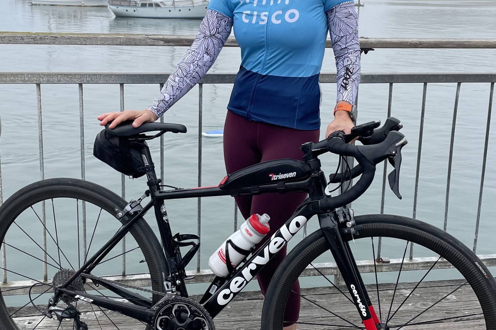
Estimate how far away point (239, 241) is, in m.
2.033
